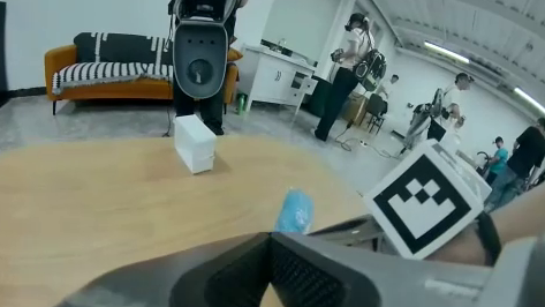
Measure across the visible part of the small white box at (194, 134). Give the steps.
Real span ≈ 12.6 cm
Edge pixels: (192, 114), (198, 172)
Span in pixels = √((198 − 192)² + (172 − 114)²) = 58 px
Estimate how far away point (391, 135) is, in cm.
394.7
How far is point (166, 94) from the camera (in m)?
1.360
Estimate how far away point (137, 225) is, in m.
0.217
